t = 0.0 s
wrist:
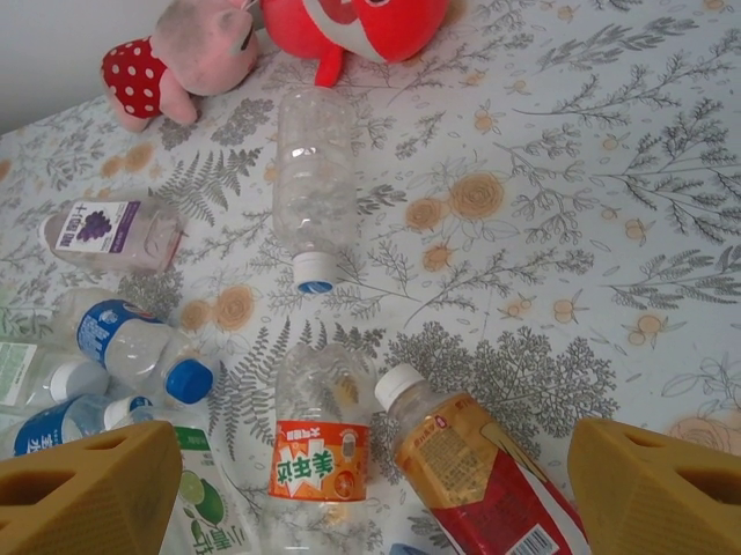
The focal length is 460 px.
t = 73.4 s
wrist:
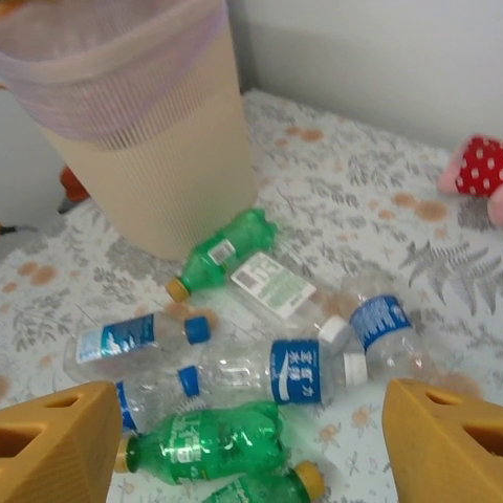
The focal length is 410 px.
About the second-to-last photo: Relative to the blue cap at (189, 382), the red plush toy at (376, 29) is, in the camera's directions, 0.138 m right, 0.274 m up and 0.027 m forward.
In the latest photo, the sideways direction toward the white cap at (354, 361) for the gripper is right.
